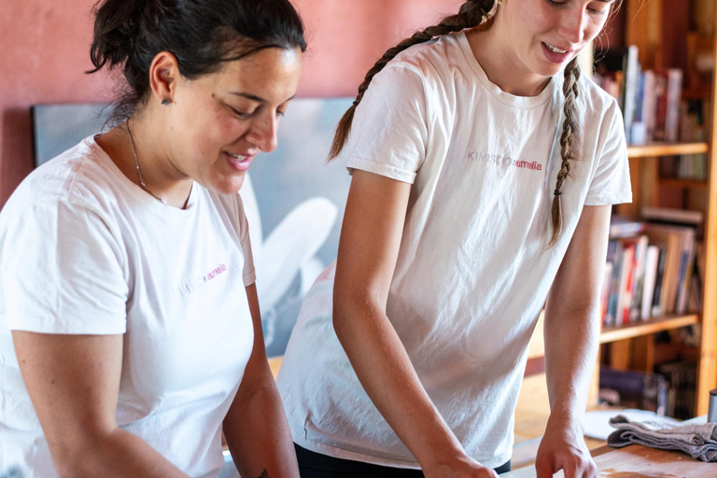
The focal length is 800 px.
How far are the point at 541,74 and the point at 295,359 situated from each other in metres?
0.61

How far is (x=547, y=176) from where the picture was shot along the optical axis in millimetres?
1260

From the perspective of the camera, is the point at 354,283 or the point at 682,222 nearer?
the point at 354,283

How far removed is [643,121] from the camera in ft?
10.3

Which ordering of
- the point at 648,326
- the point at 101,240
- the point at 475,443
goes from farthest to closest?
1. the point at 648,326
2. the point at 475,443
3. the point at 101,240

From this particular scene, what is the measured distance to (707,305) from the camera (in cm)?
324

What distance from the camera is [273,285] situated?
97.8 inches

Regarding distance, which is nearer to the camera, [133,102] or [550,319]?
[133,102]

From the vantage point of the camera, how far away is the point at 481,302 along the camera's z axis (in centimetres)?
125

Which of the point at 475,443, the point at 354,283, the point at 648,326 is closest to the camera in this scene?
the point at 354,283

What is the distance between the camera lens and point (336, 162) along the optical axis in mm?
2566

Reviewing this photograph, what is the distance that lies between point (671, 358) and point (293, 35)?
316 cm

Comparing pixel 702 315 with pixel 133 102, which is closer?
pixel 133 102

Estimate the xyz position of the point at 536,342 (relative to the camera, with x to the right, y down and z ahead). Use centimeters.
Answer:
(65, 37, 289)

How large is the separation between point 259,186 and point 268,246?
0.63 ft

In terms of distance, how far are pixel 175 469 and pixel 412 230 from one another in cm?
47

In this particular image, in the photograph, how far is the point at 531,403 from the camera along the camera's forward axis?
9.69ft

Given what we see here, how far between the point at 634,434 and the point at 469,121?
2.14 ft

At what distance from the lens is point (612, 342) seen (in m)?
3.48

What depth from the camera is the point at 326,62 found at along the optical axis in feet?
8.40

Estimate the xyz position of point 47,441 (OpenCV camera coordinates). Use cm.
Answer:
(-36, 23, 92)

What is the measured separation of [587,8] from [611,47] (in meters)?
2.24

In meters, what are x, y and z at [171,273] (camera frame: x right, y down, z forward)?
(-0.24, 0.04, 1.00)
